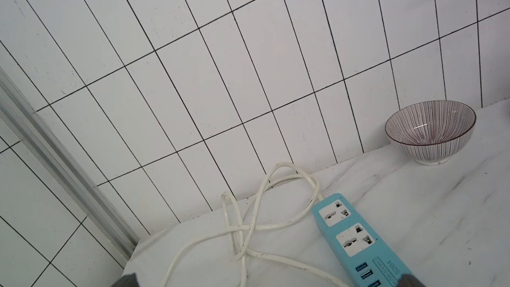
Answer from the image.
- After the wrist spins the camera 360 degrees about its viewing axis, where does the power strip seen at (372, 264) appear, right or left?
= right
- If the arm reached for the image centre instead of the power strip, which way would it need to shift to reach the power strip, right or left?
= right
